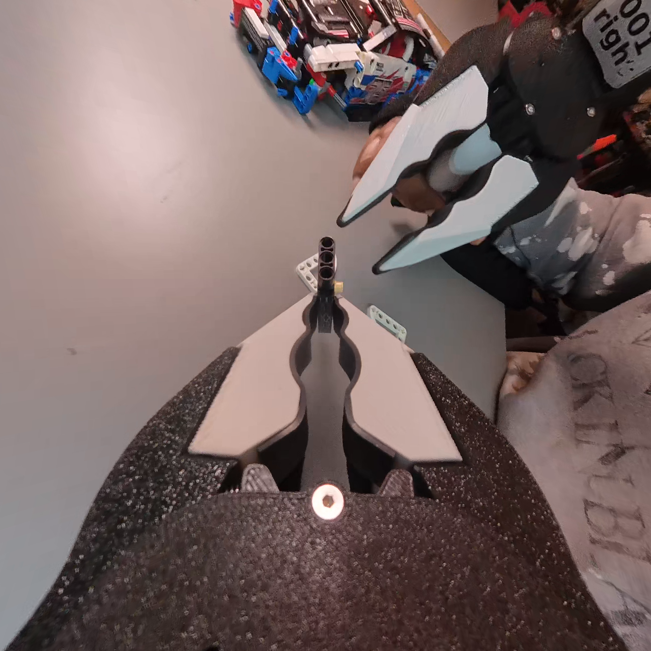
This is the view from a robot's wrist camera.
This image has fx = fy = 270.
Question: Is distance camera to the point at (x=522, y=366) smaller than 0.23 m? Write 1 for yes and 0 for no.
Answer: 0

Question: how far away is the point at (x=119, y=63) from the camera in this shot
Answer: About 0.179 m

